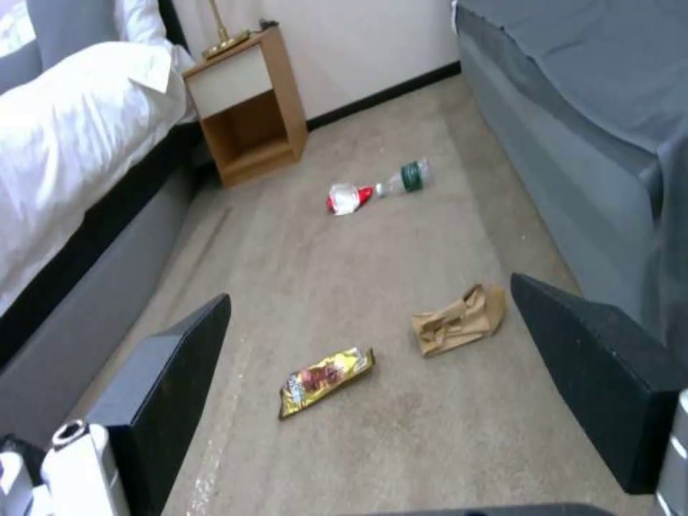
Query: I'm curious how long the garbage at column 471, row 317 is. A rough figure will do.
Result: Approximately 18 centimetres.
